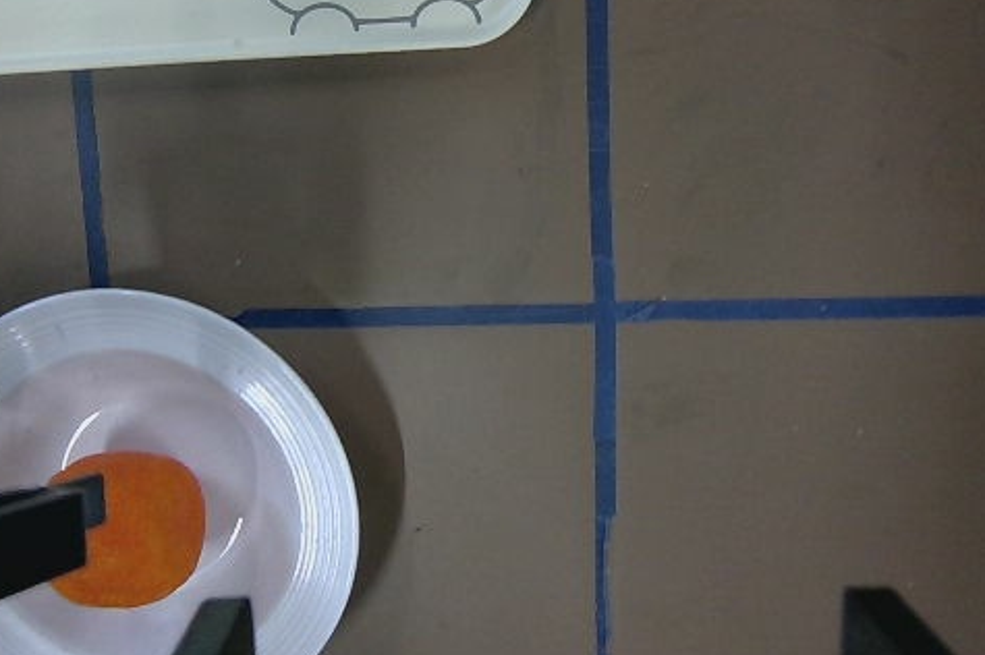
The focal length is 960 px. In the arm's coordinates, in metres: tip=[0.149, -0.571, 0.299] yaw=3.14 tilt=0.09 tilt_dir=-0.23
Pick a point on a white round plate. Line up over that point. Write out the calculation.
White round plate: pixel (81, 372)
Where the gripper would land: (552, 330)
Error right in the image ≈ -0.224 m
Error up in the image ≈ -0.014 m
Image right, in the arm's axes = (cos(yaw), sin(yaw)) = (cos(3.14), sin(3.14)) = (-1.000, 0.002)
Image up, in the arm's axes = (-sin(yaw), cos(yaw)) = (-0.002, -1.000)
Move = error right × image right + error up × image up = -0.224 × (-1.000, 0.002) + (-0.014) × (-0.002, -1.000) = (0.224, 0.014) m
Goal = tip + move = (0.149, -0.571) + (0.224, 0.014) = (0.373, -0.557) m
Distance to move = √(0.224² + 0.014²) = 0.224 m
Lined up already (within 0.02 m)? 0.224 ≥ 0.02, so no
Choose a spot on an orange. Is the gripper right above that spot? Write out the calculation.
Orange: pixel (146, 548)
Where the gripper would land: (552, 330)
Error right in the image ≈ -0.180 m
Error up in the image ≈ -0.086 m
Image right, in the arm's axes = (cos(yaw), sin(yaw)) = (cos(3.14), sin(3.14)) = (-1.000, 0.002)
Image up, in the arm's axes = (-sin(yaw), cos(yaw)) = (-0.002, -1.000)
Move = error right × image right + error up × image up = -0.180 × (-1.000, 0.002) + (-0.086) × (-0.002, -1.000) = (0.180, 0.086) m
Goal = tip + move = (0.149, -0.571) + (0.180, 0.086) = (0.329, -0.485) m
Distance to move = √(0.180² + 0.086²) = 0.199 m
Lined up (within 0.02 m)? 0.199 ≥ 0.02, so no
